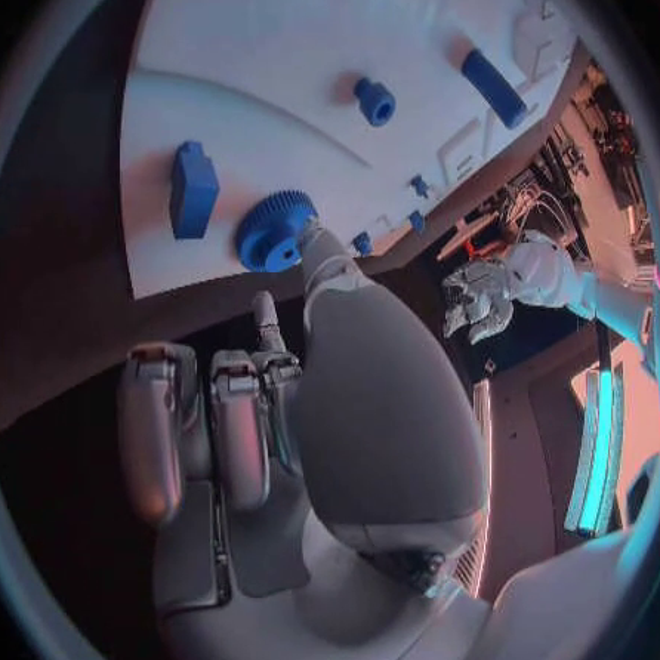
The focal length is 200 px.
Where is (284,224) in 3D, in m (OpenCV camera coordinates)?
(-0.027, -0.052, 0.114)

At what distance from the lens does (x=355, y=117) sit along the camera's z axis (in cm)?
7.8

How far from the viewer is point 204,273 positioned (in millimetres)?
124

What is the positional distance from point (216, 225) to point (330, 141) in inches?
2.85

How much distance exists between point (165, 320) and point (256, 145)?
14.8 centimetres

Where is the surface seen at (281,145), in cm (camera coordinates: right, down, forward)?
(-2.2, -6.9, 7.6)

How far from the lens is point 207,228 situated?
0.092 meters

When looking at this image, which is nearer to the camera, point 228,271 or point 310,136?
point 310,136

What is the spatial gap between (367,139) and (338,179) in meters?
0.031

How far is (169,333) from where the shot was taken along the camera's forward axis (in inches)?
6.43

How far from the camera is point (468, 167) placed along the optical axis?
19.1cm

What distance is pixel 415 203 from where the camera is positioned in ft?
0.779

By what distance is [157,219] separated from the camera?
6.6cm

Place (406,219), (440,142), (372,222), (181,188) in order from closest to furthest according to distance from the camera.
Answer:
(181,188), (440,142), (372,222), (406,219)

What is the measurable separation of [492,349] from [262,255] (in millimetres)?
2941

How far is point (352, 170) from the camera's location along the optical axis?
12.1 cm

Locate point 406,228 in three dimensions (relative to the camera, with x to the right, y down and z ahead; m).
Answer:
(0.134, -0.142, 0.319)

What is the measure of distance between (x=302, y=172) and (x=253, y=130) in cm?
4.0

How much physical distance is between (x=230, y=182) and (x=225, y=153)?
1.5 centimetres

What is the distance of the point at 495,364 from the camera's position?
209.3 cm

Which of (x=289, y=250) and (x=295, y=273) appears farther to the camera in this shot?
(x=295, y=273)

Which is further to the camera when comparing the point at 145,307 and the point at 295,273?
the point at 295,273

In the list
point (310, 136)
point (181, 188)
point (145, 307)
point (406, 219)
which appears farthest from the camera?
point (406, 219)
